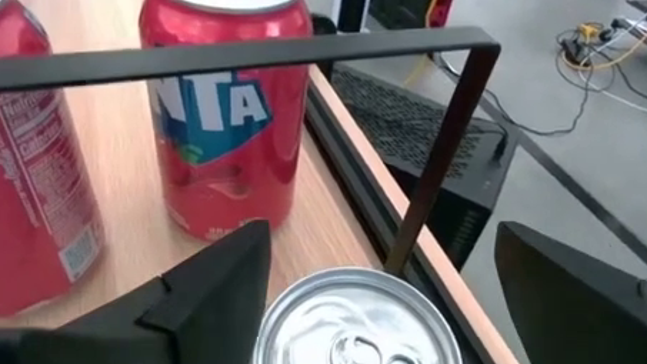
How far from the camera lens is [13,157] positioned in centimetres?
14.6

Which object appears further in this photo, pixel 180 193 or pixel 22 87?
pixel 180 193

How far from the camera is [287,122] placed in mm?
190

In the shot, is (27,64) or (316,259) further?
(316,259)

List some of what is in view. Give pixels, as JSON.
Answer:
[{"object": "silver can", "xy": [362, 344]}]

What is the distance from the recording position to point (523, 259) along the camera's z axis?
0.302 feet

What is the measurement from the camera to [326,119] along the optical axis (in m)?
0.36

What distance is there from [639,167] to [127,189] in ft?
6.84

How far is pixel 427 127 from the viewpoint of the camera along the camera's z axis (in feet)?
2.81

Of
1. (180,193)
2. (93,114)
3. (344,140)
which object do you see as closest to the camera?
(180,193)

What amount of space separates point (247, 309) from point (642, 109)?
2.64 m

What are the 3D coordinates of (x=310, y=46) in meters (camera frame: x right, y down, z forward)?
(-0.003, -0.033, 0.111)

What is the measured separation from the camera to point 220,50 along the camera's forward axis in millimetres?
106

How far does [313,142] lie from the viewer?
351mm

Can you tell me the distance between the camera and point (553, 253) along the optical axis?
8.5 centimetres

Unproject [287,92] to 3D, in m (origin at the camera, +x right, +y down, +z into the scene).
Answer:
(-0.014, -0.035, 0.178)

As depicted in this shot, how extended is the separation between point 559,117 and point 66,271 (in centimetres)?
217.2

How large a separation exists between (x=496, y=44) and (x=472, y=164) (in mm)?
715
